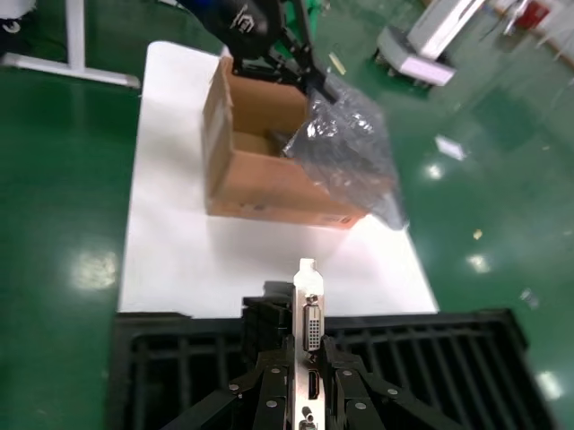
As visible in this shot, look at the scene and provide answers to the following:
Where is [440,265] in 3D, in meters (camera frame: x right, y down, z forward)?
(0.847, 0.269, 1.952)

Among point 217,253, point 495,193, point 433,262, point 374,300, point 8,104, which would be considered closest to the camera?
point 217,253

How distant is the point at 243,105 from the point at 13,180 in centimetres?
102.8

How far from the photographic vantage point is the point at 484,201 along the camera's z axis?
101.98 inches

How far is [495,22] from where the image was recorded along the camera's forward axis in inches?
235.68

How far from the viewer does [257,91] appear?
0.703 meters

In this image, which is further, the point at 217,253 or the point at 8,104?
the point at 8,104

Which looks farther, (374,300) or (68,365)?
(68,365)

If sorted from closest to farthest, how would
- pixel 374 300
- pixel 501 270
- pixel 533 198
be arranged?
1. pixel 374 300
2. pixel 501 270
3. pixel 533 198

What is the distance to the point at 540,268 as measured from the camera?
2.387m

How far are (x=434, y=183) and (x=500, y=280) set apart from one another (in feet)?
2.460

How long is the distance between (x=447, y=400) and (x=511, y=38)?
24.299 feet

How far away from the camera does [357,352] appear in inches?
18.28

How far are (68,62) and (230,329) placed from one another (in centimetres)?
178.5

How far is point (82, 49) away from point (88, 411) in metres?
1.505

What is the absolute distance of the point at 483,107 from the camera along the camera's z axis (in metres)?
3.704

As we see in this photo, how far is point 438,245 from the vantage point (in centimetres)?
204.7

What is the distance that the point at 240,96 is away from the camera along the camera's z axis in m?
0.703

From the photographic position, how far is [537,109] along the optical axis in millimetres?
4391

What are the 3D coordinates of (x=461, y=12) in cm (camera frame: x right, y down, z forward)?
(139.4, -165.4, 280.8)

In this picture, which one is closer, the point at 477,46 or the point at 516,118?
the point at 516,118

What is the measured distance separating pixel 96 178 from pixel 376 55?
2.785m

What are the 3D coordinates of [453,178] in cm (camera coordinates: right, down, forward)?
(121.2, -28.5, 258.0)
